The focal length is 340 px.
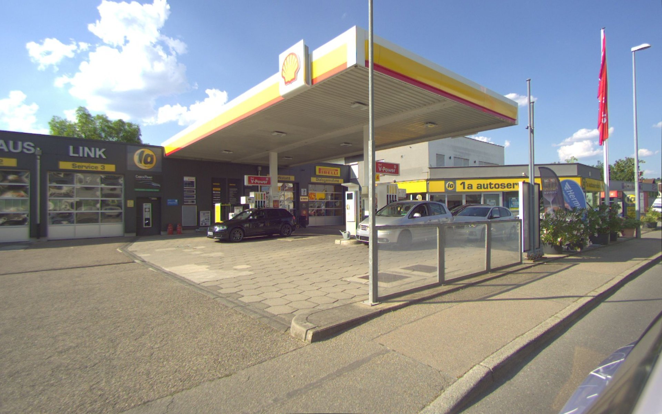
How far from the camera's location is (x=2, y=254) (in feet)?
38.8

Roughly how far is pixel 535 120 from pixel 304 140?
35.0 feet

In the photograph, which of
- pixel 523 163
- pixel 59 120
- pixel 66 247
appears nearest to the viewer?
pixel 66 247

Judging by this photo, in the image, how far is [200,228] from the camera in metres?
21.3

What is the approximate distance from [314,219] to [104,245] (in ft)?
53.2

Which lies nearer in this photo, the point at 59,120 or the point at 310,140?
the point at 310,140

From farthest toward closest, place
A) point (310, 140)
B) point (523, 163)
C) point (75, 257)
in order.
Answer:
point (523, 163)
point (310, 140)
point (75, 257)

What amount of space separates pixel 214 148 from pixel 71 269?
11710mm

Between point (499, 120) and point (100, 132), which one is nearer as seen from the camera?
point (499, 120)

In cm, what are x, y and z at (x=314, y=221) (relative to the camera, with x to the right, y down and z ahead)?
(-97, 148, 2817)

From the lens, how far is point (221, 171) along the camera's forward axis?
22.8 meters

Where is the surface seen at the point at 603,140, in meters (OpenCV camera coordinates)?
(10.70, -2.30, 13.21)

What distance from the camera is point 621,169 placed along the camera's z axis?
77.2m

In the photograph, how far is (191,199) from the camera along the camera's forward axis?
21416 mm

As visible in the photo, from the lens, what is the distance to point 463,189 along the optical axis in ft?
77.0

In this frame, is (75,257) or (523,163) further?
(523,163)

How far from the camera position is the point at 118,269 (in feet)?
28.2

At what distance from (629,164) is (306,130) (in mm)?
91560

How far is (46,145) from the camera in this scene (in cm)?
1707

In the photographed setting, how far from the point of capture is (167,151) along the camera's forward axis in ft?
65.6

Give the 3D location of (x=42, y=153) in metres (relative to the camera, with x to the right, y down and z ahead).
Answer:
(-14.07, -2.35, 16.97)

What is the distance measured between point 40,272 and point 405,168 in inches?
865

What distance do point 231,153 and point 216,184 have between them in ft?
9.02
